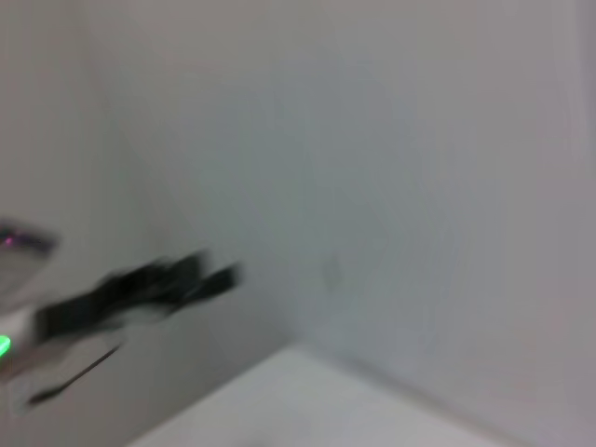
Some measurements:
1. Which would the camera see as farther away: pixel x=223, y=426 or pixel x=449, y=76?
That would be pixel x=223, y=426.
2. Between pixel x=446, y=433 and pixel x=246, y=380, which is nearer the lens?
Should be pixel x=446, y=433.
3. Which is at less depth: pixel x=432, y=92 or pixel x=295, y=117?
Pixel x=432, y=92, I think.
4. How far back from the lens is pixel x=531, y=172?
It's about 46.8 centimetres away.
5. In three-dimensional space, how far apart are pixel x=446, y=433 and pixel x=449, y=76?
Looks like 37.8 centimetres.
